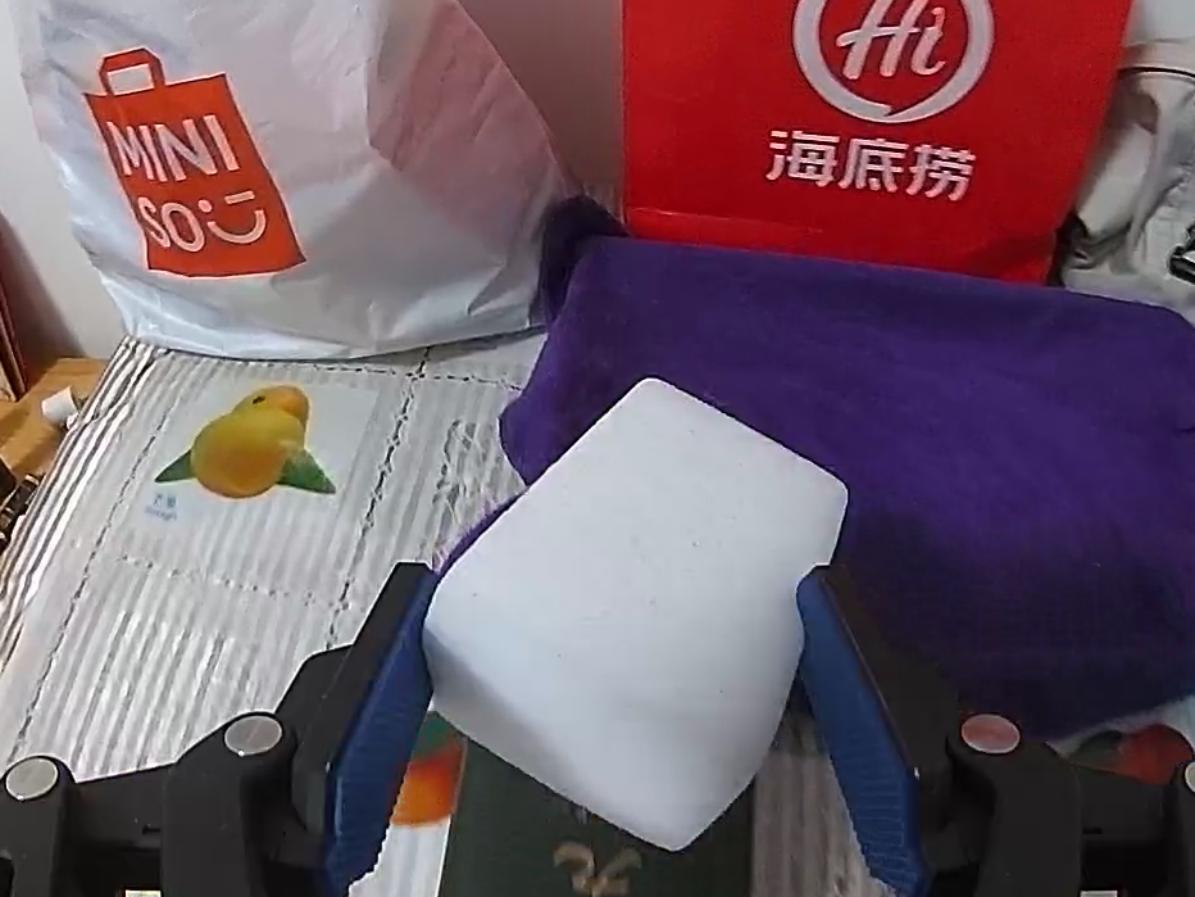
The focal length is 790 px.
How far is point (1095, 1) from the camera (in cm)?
26.5
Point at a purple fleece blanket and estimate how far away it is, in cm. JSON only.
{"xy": [993, 440], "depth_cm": 33.8}
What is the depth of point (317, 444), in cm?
33.3
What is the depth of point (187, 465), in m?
0.321
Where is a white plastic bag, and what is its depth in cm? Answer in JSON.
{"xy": [249, 4], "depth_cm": 21.5}
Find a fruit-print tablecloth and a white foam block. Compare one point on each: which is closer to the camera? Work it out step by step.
Fruit-print tablecloth: at (146, 620), depth ≈ 27.0 cm
White foam block: at (634, 633), depth ≈ 10.2 cm
Depths: 10.2 < 27.0
Answer: white foam block
